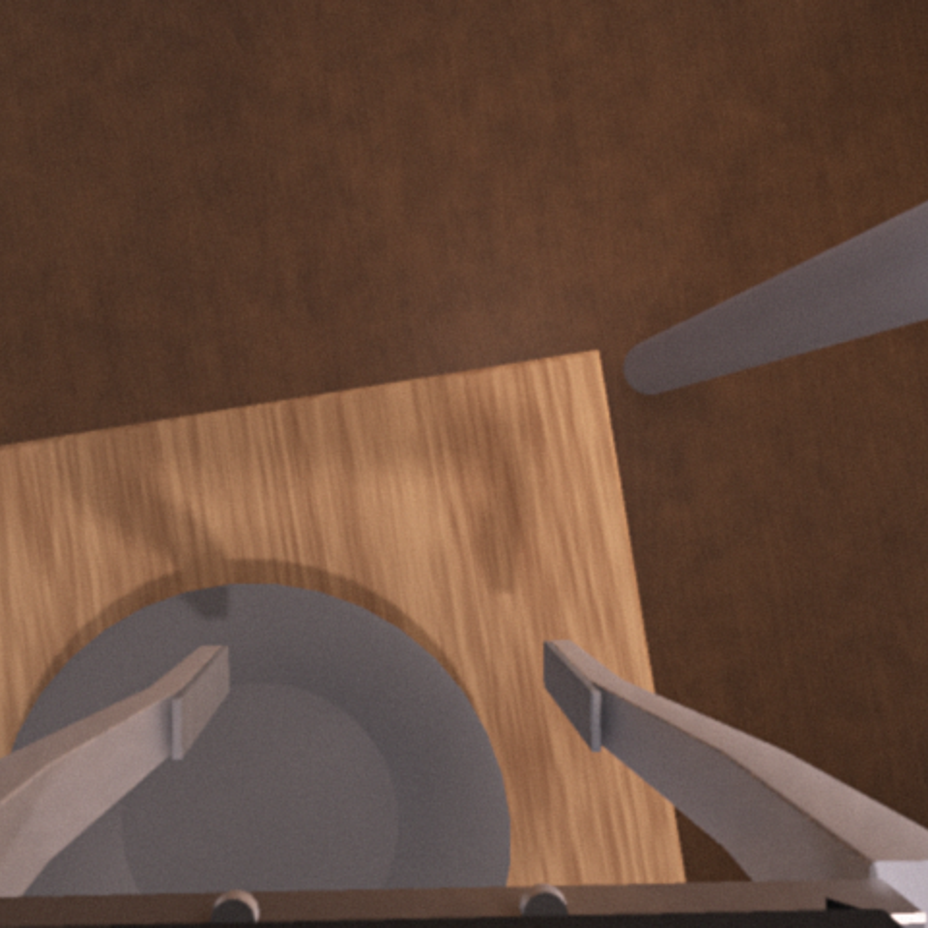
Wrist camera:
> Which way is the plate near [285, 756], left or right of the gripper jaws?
left
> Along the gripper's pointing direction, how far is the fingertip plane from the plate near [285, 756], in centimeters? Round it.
around 4 cm
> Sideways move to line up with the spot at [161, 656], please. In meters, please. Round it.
left: 0.08 m
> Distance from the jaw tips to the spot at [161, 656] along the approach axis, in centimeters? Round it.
around 3 cm
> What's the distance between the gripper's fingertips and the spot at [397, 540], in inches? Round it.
around 2 in
